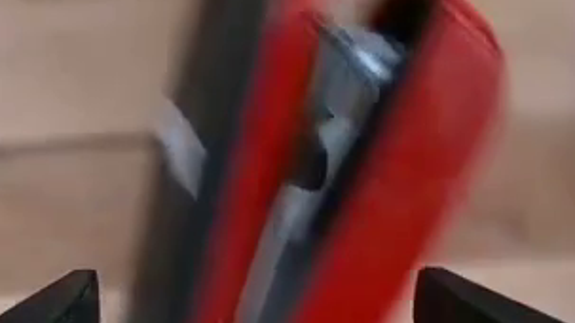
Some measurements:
pixel 460,322 distance from lens: 0.094 m
depth of pixel 465,301: 0.093 m
depth margin pixel 69,12 over the red stapler seen at 304,189: 0.021 m
nearest to cam (pixel 255,132|pixel 42,75): Pixel 255,132
pixel 329,293 observed depth: 0.121 m
